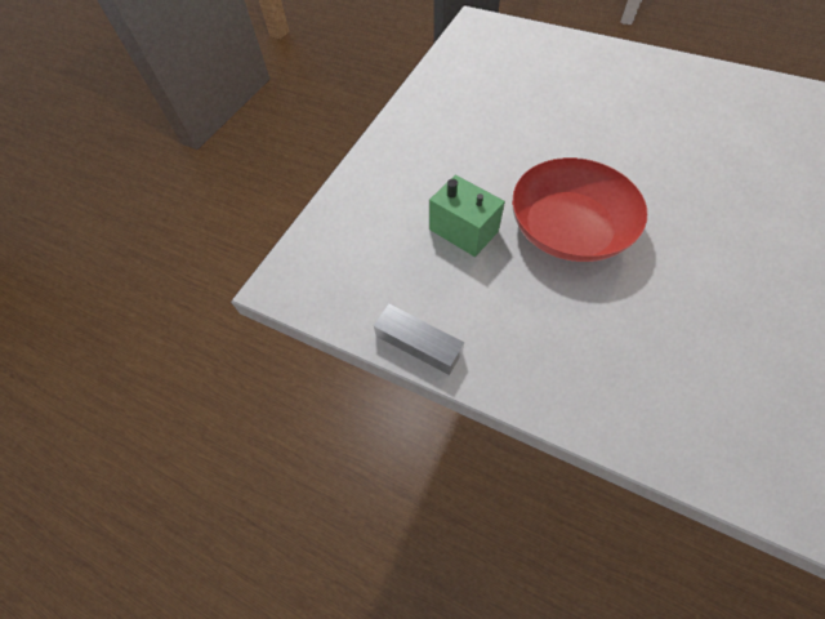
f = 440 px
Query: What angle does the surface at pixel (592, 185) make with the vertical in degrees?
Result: 45
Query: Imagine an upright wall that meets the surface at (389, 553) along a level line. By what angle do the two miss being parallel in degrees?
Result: 90
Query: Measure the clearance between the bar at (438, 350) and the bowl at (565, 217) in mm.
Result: 137
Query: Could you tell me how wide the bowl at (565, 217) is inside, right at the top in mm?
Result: 143
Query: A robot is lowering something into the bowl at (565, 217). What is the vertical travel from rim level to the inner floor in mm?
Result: 33
